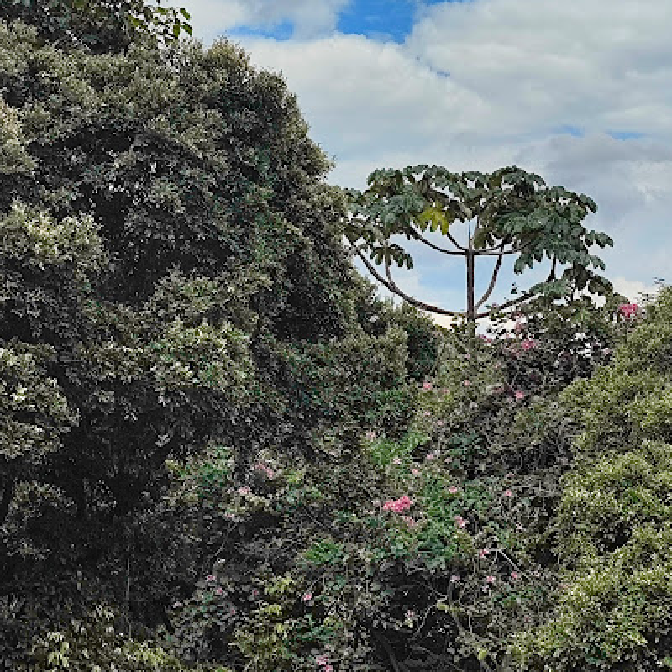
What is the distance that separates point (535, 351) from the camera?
9423 millimetres

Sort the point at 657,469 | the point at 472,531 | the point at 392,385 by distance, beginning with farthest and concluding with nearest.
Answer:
the point at 392,385
the point at 472,531
the point at 657,469

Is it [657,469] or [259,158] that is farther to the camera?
[259,158]

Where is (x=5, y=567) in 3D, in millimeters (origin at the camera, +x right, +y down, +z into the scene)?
(-2397, 1676, 8374)

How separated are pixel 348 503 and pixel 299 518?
1.34 ft

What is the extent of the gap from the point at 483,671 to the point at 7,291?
14.3 feet

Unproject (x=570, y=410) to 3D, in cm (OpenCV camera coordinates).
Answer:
(182, 58, 866)

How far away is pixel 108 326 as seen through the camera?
7759 millimetres

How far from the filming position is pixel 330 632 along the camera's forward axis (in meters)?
8.14

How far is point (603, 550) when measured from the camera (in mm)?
7059

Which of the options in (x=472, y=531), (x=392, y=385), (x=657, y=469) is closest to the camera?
(x=657, y=469)

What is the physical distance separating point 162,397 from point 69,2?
390 centimetres

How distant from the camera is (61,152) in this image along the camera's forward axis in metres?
8.23

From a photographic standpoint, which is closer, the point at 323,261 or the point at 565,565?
the point at 565,565

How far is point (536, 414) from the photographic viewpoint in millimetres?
8848

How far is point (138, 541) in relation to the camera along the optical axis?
355 inches

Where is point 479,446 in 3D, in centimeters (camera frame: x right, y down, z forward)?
(116, 89, 910)

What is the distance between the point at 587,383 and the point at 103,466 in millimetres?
3700

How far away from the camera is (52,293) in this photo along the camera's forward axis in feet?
24.3

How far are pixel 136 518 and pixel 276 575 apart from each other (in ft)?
3.87

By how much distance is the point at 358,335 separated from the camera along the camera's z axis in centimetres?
984

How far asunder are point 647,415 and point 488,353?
7.68 ft
